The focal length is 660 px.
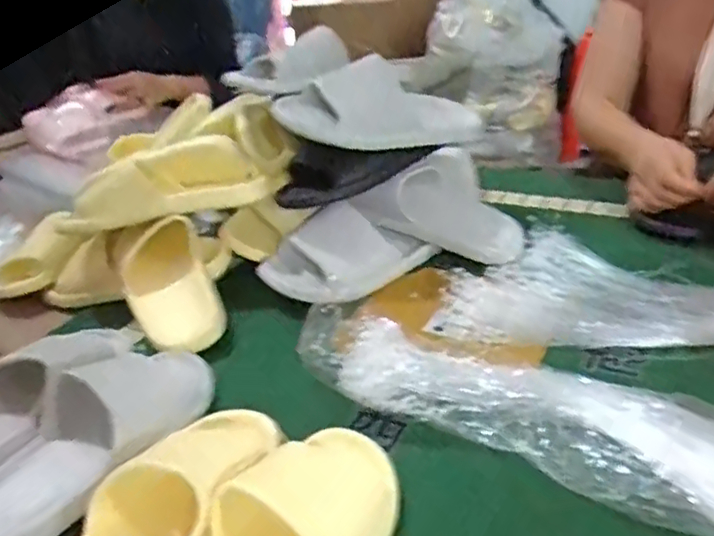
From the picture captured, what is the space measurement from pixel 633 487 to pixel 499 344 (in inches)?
8.36

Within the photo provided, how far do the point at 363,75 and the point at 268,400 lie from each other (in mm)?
384

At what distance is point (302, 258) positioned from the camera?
788 millimetres

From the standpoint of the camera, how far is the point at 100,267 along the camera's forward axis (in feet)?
2.808

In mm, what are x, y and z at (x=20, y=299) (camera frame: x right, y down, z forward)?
(-454, 42, 894)

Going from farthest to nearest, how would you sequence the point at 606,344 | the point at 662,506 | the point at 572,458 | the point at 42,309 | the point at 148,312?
the point at 42,309 → the point at 148,312 → the point at 606,344 → the point at 572,458 → the point at 662,506

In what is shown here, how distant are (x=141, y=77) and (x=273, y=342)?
98.3 centimetres

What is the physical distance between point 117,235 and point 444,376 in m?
0.483

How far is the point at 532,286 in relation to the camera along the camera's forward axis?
0.734 meters

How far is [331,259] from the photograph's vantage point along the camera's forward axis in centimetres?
79.5

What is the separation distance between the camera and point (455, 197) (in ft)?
2.959

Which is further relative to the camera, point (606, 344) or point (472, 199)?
point (472, 199)

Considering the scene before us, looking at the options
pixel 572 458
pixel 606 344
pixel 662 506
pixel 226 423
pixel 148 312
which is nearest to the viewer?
pixel 662 506

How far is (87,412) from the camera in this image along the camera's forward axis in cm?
61.8

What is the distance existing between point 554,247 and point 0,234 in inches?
29.66

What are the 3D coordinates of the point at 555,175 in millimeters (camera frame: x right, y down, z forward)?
(344, -160, 1149)

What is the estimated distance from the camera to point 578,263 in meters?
0.788

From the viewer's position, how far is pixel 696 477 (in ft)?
1.552

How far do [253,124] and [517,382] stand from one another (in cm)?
50.6

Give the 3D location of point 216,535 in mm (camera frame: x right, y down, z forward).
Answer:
(-96, 182, 452)

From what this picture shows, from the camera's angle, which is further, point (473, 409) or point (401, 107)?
point (401, 107)

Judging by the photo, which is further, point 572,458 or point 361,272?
point 361,272

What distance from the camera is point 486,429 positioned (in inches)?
21.90
